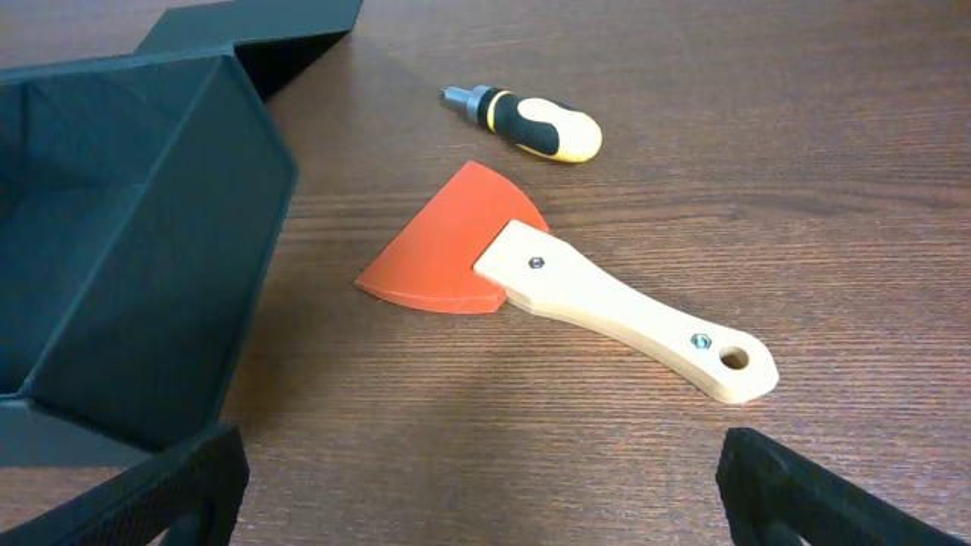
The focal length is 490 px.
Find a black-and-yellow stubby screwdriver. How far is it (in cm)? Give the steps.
Position in the image: (554, 131)
Opposite edges: (513, 141), (527, 98)
Size in pixels = √((527 - 513)² + (141 - 98)²) = 45 px
True size ≈ 2.4 cm
Distance = focal length · true size / size in pixels = 490 · 2.4 / 45 = 26.1 cm
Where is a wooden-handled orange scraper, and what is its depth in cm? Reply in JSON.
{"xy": [477, 255], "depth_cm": 23.7}
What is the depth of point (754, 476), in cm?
8.3
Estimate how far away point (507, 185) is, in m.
0.26
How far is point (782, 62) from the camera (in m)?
0.31
